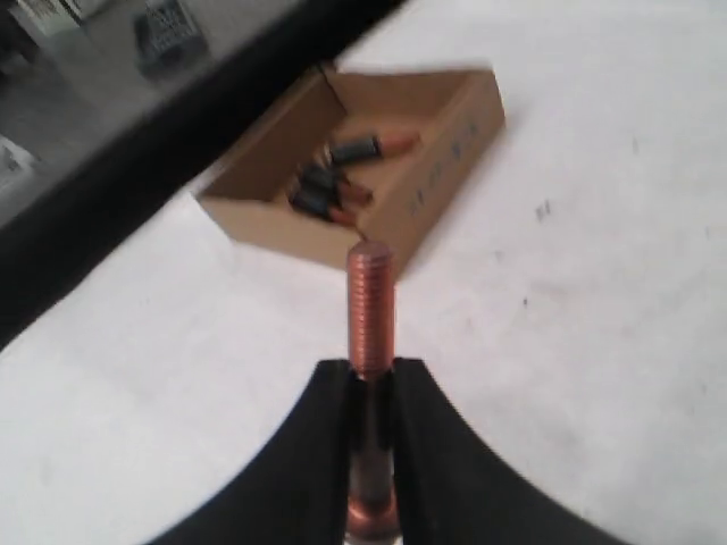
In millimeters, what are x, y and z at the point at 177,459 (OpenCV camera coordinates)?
(-97, 110, 293)

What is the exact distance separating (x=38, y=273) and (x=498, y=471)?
49.7 centimetres

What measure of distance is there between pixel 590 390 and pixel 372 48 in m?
0.420

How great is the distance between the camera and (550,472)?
0.712 ft

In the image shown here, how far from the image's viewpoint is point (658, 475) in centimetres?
20.2

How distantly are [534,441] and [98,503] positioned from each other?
225 millimetres

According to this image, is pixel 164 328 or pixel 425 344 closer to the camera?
pixel 425 344

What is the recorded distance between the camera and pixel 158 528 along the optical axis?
271 millimetres

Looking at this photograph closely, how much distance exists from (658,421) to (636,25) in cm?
31.4

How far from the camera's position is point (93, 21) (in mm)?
862

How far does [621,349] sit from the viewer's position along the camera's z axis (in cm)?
24.0

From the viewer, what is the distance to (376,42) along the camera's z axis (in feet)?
1.835

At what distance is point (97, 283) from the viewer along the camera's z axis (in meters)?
0.436

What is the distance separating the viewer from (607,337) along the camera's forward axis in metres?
0.246

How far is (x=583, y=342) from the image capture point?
249mm

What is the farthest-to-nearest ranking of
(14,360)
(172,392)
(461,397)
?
(14,360) → (172,392) → (461,397)

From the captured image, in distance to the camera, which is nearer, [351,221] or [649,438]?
[649,438]

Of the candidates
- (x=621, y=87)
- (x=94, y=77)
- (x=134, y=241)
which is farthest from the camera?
(x=94, y=77)

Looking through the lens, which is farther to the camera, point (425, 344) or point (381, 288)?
point (425, 344)

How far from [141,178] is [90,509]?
0.978 ft

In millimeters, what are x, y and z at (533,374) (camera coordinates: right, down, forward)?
(74, 55, 247)

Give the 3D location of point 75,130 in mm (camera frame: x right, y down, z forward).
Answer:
(-273, -112, 535)

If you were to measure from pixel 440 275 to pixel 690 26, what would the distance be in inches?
10.22
